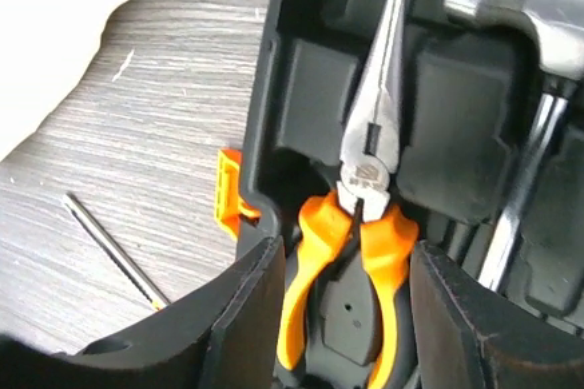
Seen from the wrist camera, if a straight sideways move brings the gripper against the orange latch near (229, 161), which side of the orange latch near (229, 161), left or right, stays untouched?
left
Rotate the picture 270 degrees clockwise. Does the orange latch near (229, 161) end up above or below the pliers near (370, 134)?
below
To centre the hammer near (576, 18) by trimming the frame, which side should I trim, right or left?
left
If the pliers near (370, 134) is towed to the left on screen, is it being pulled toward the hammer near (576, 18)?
no
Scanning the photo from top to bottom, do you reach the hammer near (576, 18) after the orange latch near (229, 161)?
no
